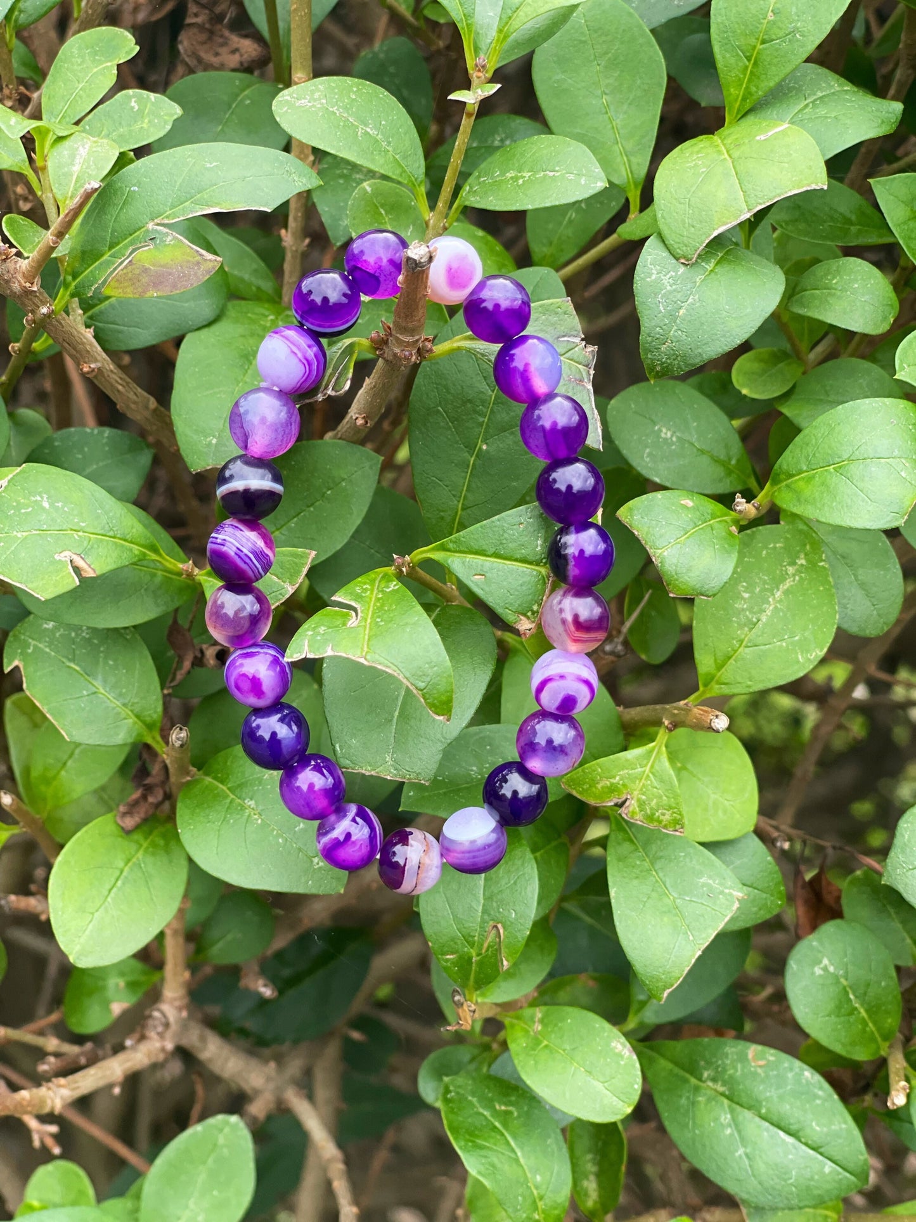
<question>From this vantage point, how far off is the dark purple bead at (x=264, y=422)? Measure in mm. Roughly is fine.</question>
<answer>The depth is 194 mm.</answer>
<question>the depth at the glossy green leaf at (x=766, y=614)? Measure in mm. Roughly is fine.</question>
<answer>It's roughly 206 mm from the lens.</answer>
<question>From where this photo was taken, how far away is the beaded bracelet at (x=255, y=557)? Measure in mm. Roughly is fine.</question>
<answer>It's about 193 mm away.</answer>
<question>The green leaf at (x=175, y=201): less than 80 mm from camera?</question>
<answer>No</answer>
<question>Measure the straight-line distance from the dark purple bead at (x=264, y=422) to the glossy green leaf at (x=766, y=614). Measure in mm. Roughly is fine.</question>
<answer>Around 68 mm.</answer>
